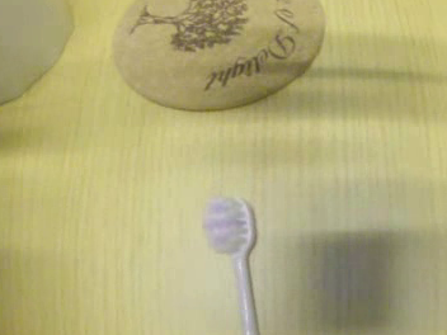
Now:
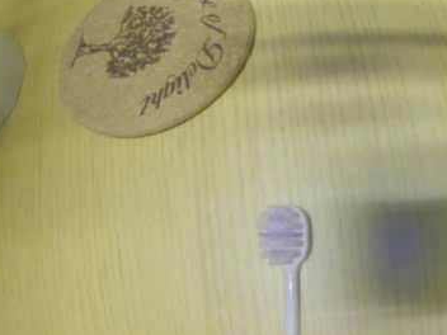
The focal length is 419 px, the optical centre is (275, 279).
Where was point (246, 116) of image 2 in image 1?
[310, 109]
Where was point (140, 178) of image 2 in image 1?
[193, 151]
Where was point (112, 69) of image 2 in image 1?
[177, 42]
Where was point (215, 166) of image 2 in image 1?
[274, 151]
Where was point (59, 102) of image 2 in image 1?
[109, 65]
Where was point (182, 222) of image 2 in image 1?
[233, 200]
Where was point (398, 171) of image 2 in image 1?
[443, 180]
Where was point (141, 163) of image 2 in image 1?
[196, 137]
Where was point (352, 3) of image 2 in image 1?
[413, 26]
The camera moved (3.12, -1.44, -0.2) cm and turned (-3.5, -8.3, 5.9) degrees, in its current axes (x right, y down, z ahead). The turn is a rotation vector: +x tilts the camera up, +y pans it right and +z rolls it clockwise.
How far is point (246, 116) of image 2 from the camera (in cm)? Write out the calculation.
Match in image 1: (310, 109)
Lens distortion: too large to triangulate
Estimated depth ≈ 12.2 cm
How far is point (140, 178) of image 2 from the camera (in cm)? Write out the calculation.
Match in image 1: (193, 151)
Lens distortion: too large to triangulate
Estimated depth ≈ 12.8 cm
